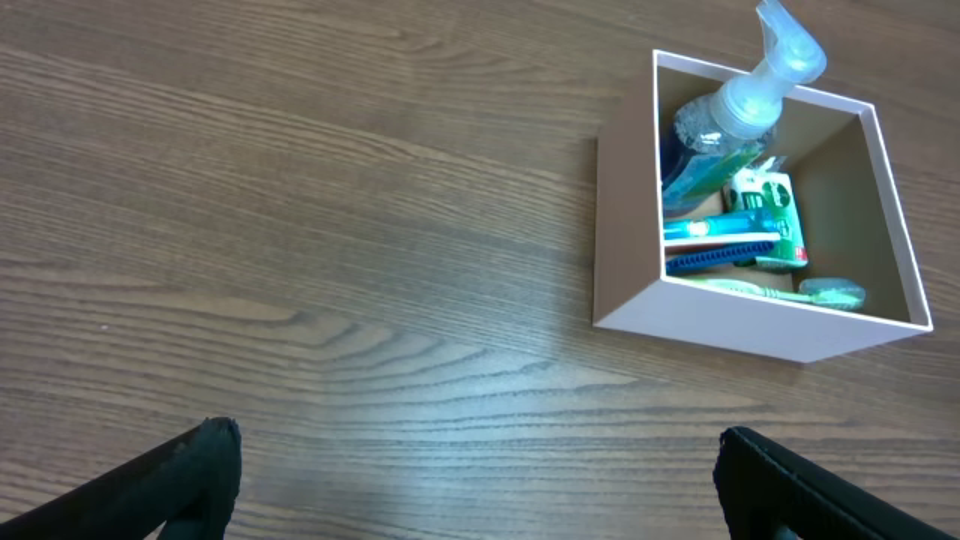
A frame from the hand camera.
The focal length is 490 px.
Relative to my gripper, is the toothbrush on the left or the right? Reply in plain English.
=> I'm going with right.
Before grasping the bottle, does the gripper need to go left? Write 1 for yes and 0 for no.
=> 0
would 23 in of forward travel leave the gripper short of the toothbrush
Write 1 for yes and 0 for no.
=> 0
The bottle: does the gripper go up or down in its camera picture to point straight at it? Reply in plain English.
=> Up, in its own frame.
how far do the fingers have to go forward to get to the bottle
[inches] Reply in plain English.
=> 10.5 in ahead.
